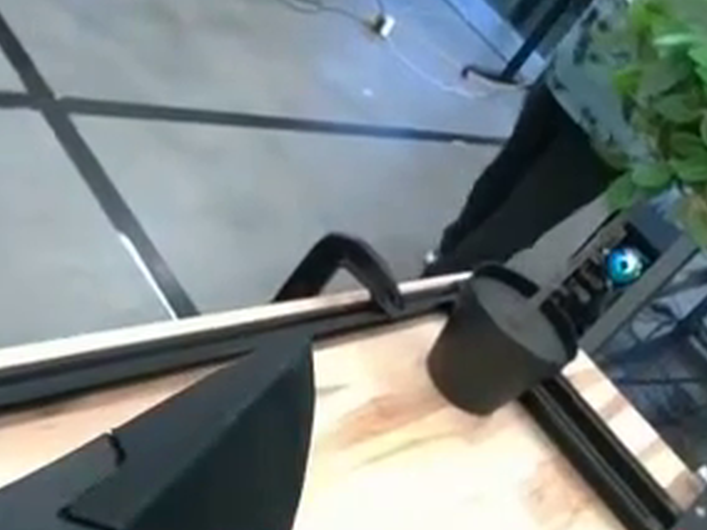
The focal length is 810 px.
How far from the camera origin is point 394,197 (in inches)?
121.75

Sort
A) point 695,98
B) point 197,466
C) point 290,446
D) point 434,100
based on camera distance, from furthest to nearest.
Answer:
point 434,100 > point 695,98 > point 290,446 > point 197,466

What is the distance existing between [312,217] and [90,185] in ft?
2.412

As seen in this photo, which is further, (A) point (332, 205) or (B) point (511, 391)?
(A) point (332, 205)

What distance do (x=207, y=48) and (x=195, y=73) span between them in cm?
22.9

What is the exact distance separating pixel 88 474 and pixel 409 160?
133.73 inches

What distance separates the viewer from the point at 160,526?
0.067m

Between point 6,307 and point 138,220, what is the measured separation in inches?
19.46

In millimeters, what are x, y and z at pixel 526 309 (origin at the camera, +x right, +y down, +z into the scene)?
(162, 41, 738)

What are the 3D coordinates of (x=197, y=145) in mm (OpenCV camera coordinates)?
(-474, -375, 2580)

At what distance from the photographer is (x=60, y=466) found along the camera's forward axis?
0.239 feet

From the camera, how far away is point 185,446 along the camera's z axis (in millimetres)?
75

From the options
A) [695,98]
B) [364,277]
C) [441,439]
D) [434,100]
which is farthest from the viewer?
[434,100]

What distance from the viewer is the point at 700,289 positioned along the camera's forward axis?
3161mm

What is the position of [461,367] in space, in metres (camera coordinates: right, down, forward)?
(0.098, 0.090, 0.714)

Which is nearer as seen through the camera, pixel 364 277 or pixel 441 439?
pixel 441 439

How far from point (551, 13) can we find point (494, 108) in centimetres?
69.6

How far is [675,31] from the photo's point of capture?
55.3cm

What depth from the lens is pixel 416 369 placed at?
0.736 m

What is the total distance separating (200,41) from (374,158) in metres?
0.791

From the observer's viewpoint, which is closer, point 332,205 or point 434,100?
point 332,205

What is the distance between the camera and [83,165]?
86.13 inches

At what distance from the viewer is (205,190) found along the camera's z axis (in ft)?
7.924
